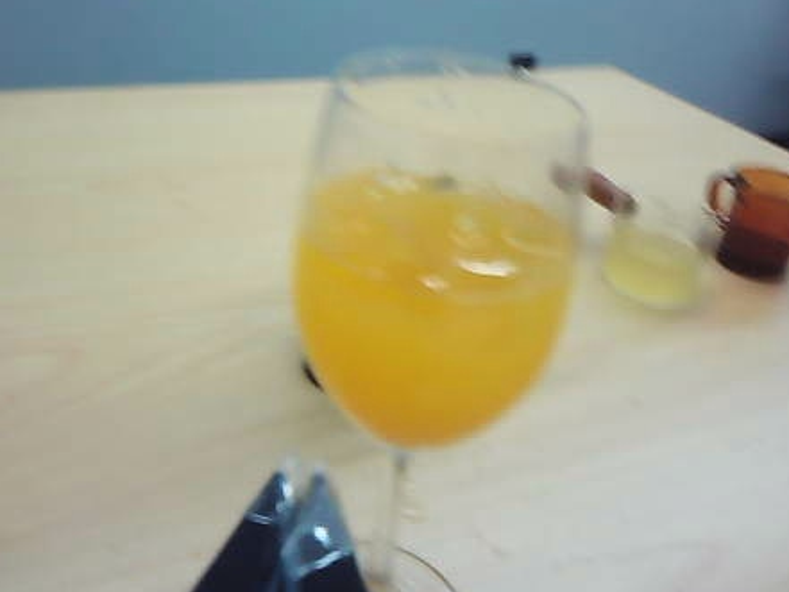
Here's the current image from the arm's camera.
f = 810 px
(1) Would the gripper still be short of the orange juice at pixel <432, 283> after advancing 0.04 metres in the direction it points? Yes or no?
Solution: Yes.
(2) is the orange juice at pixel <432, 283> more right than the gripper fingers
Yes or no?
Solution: Yes.
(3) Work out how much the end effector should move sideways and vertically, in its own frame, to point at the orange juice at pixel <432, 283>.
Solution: 0.022 metres to the right, 0.033 metres down.
